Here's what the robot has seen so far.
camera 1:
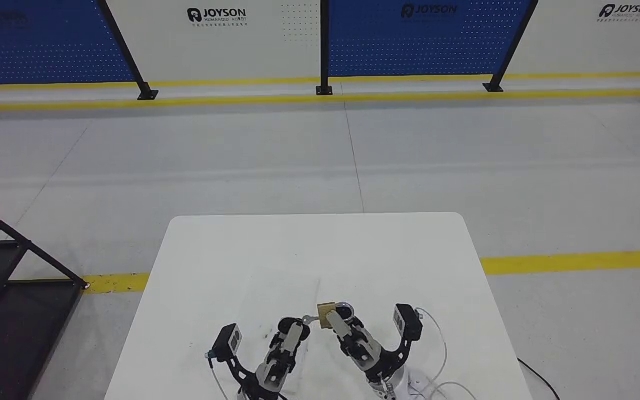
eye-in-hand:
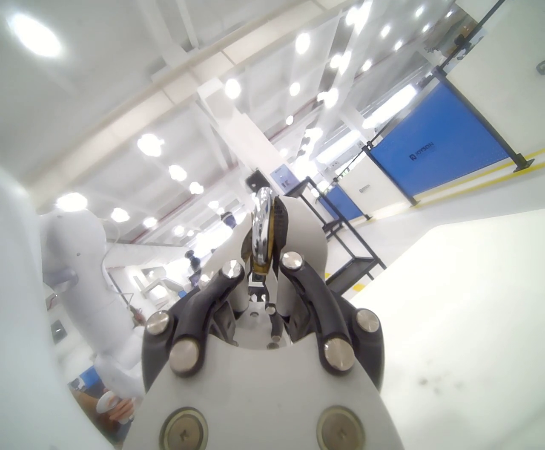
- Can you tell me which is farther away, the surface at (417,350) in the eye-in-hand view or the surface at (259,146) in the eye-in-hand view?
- Looks like the surface at (259,146) in the eye-in-hand view.
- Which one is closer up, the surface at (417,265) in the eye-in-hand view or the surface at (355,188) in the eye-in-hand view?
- The surface at (417,265) in the eye-in-hand view is closer to the camera.
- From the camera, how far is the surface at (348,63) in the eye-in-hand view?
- It's roughly 4.43 metres from the lens.
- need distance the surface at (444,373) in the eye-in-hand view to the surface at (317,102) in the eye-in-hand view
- Around 5.99 metres.
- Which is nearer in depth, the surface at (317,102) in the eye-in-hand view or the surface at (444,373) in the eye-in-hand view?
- It looks like the surface at (444,373) in the eye-in-hand view is nearer.
